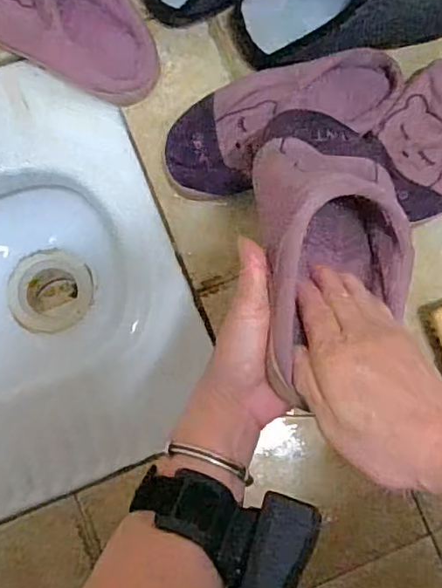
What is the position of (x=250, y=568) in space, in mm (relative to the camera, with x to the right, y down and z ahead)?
(16, 149, 311)

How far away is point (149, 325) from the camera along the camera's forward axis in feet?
1.849

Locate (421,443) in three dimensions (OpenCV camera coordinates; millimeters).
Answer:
(101, 75, 286)

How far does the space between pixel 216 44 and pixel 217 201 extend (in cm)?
17.3

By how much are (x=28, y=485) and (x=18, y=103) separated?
0.379 m

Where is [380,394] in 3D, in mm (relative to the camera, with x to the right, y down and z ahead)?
(85, 53, 301)

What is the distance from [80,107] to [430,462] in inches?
18.43

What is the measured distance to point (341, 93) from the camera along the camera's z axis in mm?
552

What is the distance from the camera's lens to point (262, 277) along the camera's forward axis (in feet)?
1.219

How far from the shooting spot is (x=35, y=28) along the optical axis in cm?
54.2

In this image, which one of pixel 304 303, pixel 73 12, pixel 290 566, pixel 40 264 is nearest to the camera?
pixel 290 566

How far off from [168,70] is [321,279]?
0.322m

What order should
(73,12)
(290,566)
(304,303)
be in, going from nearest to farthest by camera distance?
(290,566) → (304,303) → (73,12)

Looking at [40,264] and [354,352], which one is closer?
[354,352]

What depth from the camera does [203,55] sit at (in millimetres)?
583

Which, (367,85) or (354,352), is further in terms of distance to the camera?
(367,85)

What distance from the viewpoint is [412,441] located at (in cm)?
28.7

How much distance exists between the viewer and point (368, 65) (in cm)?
56.0

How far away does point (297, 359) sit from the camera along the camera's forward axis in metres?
0.344

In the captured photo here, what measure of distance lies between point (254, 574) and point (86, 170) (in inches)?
16.28

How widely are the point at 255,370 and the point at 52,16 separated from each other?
40.7 centimetres

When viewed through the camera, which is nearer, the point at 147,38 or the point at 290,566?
the point at 290,566

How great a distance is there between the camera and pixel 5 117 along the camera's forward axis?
0.568m
